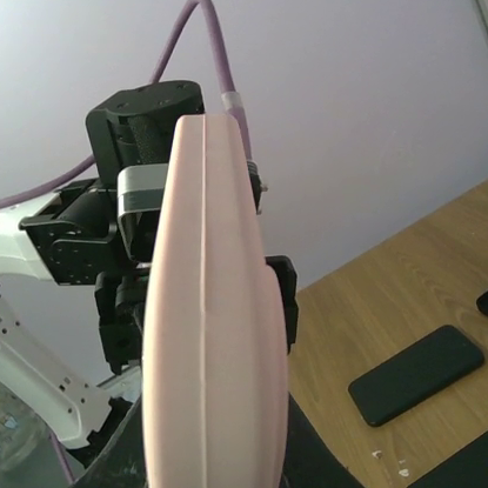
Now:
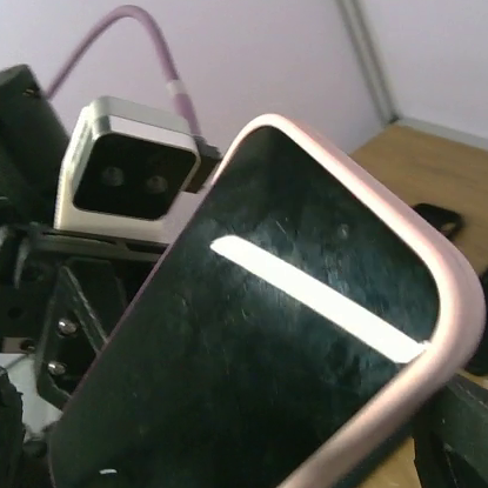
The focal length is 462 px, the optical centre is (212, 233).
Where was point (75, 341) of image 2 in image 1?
hidden
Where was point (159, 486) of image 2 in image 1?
moved
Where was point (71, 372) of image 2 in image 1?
hidden
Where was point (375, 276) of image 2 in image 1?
moved
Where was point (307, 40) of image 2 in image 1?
[444, 59]
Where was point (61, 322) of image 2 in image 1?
hidden
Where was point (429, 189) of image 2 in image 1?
out of view
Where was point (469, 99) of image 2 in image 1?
out of view
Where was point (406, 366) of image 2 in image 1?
moved
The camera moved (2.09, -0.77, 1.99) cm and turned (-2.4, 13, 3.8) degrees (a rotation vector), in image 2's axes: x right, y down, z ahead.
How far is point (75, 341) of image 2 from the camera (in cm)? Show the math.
Same point in image 1: hidden, so can't triangulate
Depth by eye ≈ 18.7 cm
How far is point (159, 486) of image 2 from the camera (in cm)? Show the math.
Same point in image 1: it moved, so can't triangulate
Depth by eye ≈ 11.8 cm
